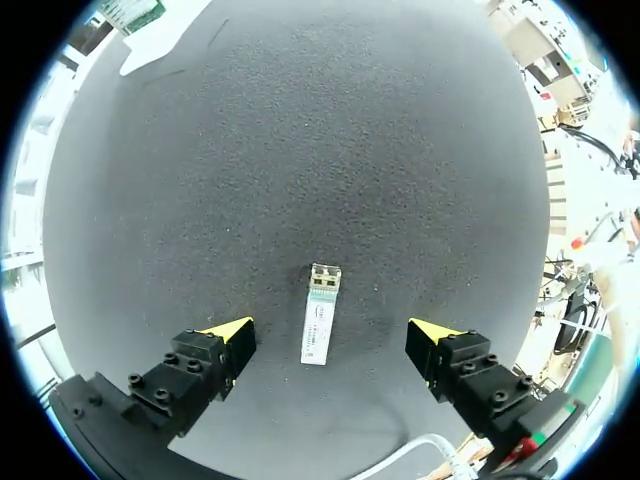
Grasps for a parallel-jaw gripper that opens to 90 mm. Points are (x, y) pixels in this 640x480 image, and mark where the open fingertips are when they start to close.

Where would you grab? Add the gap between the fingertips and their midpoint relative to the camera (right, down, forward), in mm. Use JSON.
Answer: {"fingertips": [[282, 313], [353, 321]], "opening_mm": 36, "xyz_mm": [-6, 37, 102]}

